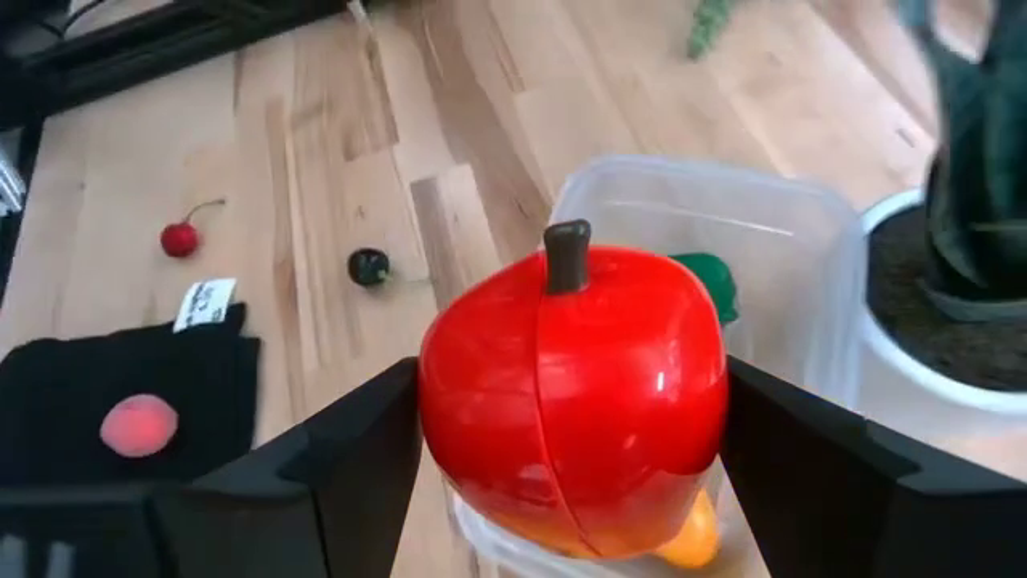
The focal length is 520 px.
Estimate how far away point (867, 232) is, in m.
0.213
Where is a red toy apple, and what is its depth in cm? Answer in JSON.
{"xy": [575, 374], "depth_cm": 8.0}
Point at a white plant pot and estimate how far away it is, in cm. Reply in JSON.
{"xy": [925, 403], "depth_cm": 19.3}
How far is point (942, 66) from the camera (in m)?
0.129
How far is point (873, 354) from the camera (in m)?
0.193
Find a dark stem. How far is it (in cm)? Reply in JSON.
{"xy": [568, 235], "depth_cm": 8.6}
